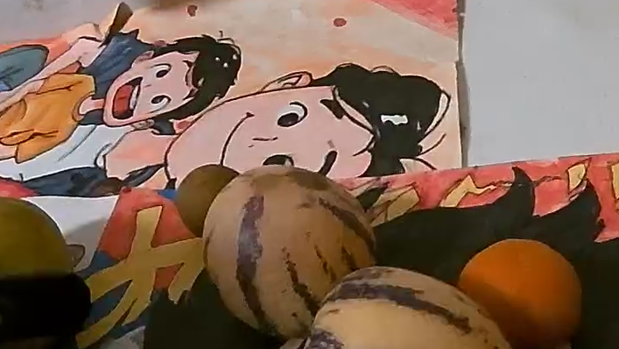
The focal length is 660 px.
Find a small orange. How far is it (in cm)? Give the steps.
Location: (522, 282)
Edges: (488, 246), (570, 337)
Size in the image = sqrt((570 - 488)^2 + (337 - 246)^2) = 122 px
True size: about 3.2 cm
Distance from the camera = focal length * true size / size in the image = 660 * 3.2 / 122 = 17.3 cm
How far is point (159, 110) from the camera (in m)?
0.303
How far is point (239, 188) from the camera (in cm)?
17.7
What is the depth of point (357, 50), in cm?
30.9
